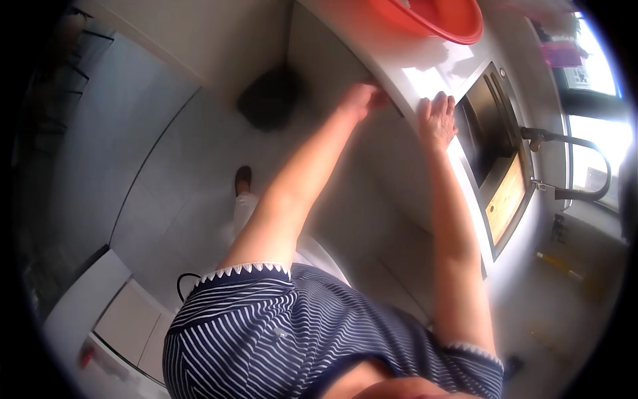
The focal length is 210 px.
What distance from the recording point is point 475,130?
24.47 inches

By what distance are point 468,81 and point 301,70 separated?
0.566 m

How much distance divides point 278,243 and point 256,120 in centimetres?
88.4

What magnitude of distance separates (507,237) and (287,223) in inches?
33.56

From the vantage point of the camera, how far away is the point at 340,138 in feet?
1.154

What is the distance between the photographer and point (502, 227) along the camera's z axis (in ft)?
1.829

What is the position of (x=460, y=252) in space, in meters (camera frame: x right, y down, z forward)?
(0.197, 0.085, 0.235)

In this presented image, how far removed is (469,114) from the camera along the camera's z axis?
59.9 centimetres

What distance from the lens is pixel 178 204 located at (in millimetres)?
983

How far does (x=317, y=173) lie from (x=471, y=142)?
0.686 m

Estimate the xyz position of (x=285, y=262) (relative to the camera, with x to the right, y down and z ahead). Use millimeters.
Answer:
(-39, 74, 205)

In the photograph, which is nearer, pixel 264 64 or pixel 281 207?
pixel 281 207

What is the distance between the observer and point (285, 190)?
278 mm

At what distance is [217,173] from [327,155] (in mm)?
959

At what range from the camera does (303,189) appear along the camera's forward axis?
0.297m

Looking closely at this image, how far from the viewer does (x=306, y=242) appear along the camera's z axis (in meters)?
0.772

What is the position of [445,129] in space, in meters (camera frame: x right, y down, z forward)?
(0.248, -0.127, 0.347)

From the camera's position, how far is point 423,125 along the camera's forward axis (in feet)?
1.178

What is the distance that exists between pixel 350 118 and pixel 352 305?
30.6 cm
